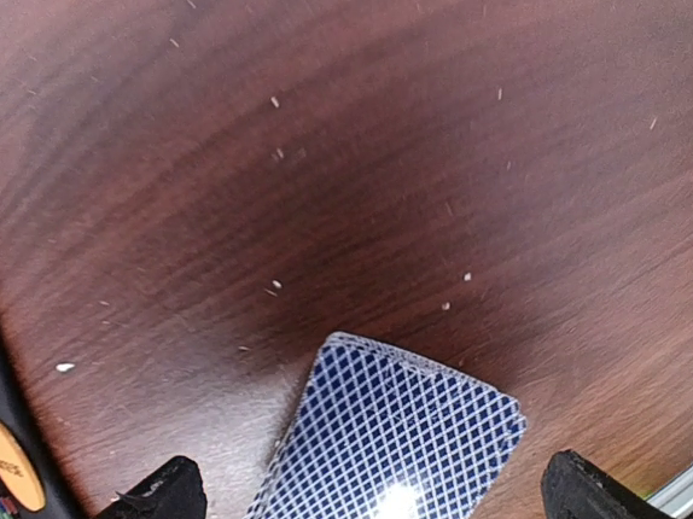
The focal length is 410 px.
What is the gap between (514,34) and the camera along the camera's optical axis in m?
0.12

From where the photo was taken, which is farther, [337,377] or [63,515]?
[63,515]

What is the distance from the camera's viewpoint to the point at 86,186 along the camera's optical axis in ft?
0.43

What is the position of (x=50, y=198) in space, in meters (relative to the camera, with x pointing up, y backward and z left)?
(0.024, -0.133, 0.118)

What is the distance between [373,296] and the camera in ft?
0.43

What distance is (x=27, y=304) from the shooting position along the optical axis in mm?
137

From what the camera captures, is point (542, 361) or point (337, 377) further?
point (542, 361)

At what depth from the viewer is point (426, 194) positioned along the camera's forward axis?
128 mm

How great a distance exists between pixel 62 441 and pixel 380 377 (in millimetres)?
149

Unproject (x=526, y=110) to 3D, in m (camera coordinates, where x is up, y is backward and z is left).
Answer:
(0.051, -0.125, -0.061)

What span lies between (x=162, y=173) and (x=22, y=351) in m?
0.10

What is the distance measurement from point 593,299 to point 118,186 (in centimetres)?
17.5

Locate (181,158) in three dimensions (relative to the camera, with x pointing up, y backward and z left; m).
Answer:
(0.034, -0.130, 0.056)

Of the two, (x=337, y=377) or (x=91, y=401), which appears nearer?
(x=337, y=377)

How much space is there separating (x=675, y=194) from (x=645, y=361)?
0.07 m

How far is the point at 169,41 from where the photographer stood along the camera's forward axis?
0.416ft

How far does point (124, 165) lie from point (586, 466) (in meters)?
0.17

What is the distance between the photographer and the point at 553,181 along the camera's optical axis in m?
0.13

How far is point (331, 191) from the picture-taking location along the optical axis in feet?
0.42

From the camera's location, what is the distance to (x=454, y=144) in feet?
0.41

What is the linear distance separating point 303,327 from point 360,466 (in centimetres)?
4.8
